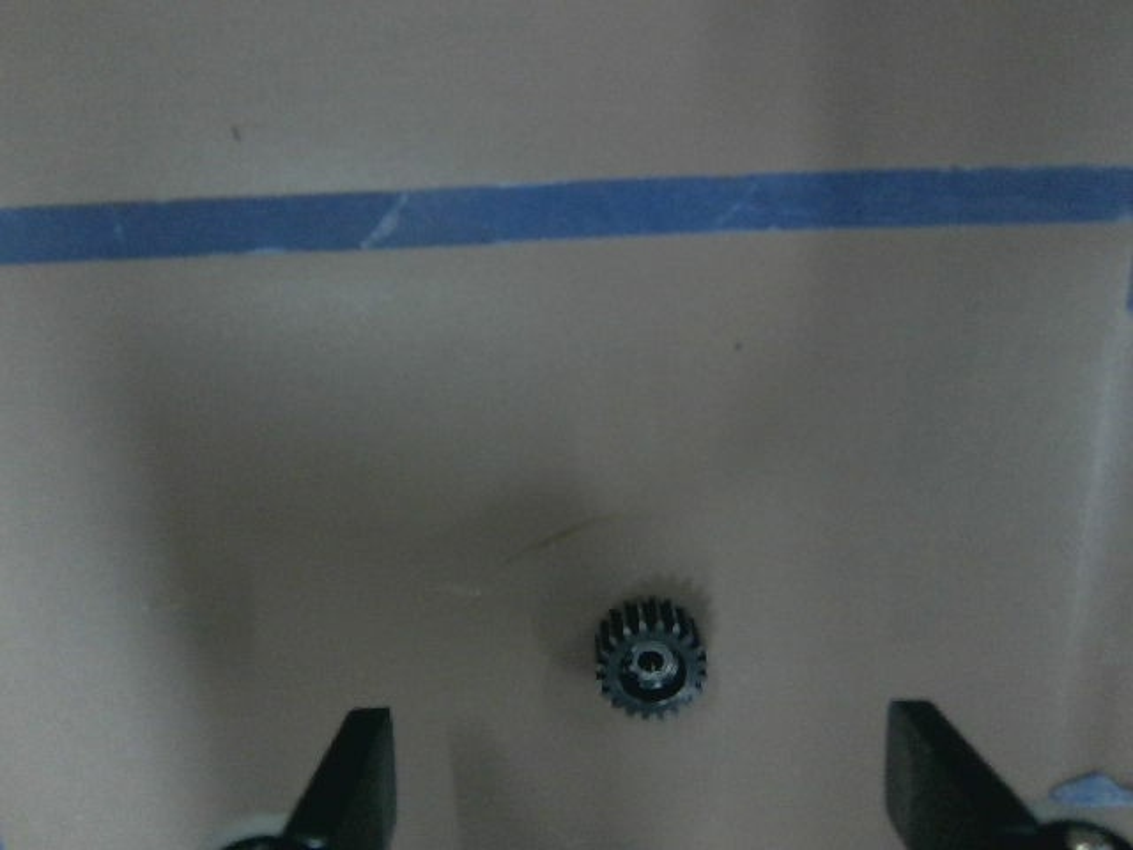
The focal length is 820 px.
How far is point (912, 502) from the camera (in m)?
0.161
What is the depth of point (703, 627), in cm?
16.9
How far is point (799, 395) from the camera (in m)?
0.155
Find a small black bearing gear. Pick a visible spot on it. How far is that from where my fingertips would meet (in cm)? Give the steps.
Where the fingertips would meet: pixel (634, 722), depth ≈ 16.0 cm
Small black bearing gear: pixel (650, 654), depth ≈ 16.3 cm
Forward = object depth - fingertip depth = 16.3 - 16.0 = 0.3 cm
Right of the fingertips ≈ 0.3 cm
Down from the fingertips ≈ -1.3 cm
Straight-line distance = √(forward² + right² + down²) = √(0.3² + 0.3² + (-1.3)²) = 1.4 cm
